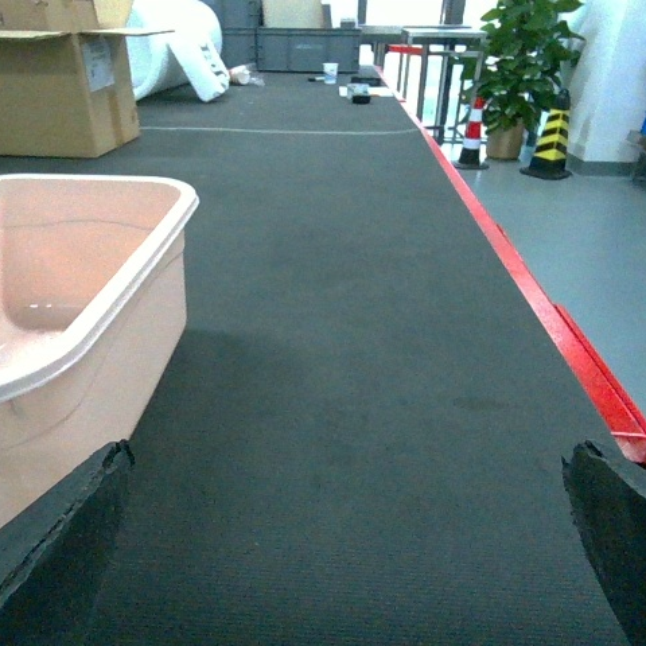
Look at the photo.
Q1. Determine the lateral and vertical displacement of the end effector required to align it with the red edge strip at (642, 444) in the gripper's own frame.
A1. right: 264 millimeters, down: 223 millimeters

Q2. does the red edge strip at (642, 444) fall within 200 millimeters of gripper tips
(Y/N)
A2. N

